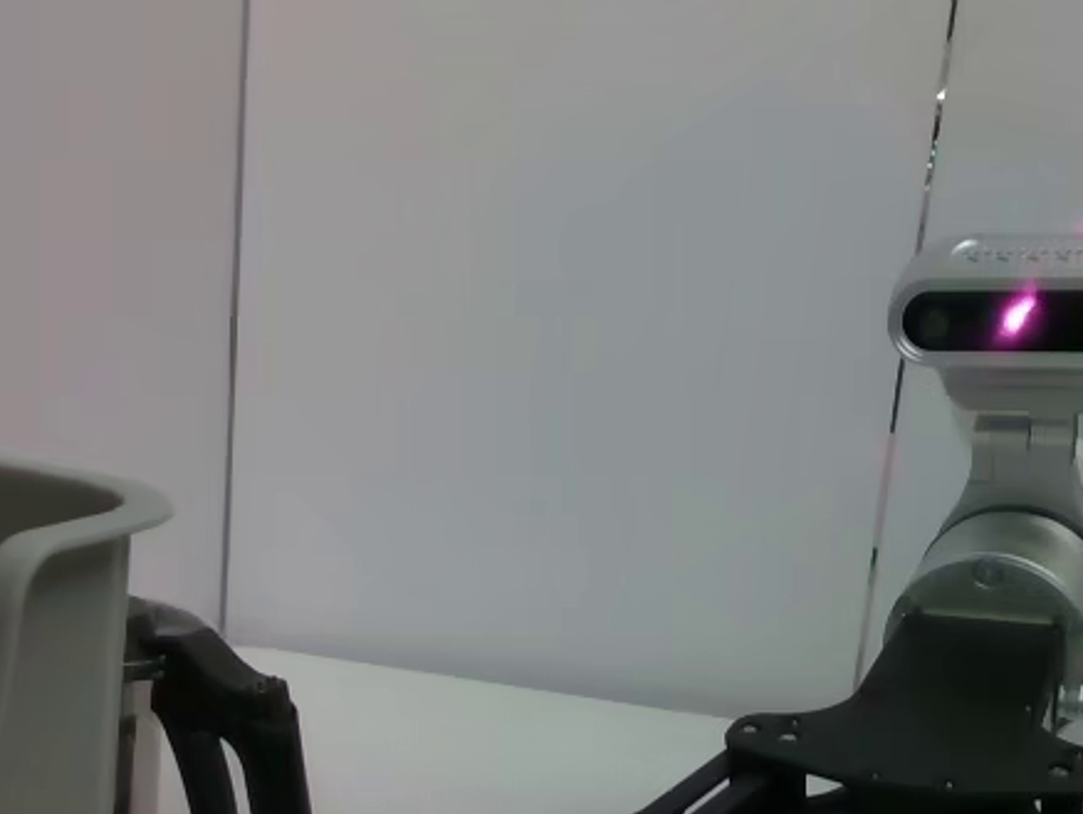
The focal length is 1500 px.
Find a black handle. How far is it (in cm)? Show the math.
Position in the image: (213, 698)
Edge pixels: (185, 786), (303, 757)
Size in the image = √((303 - 185)² + (786 - 757)²) = 122 px
True size ≈ 4.0 cm
Distance from the camera = focal length × true size / size in the image = 1500 × 4.0 / 122 = 49.2 cm
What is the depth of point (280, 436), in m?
0.914
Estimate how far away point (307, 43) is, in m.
0.863
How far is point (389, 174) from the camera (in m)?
0.870
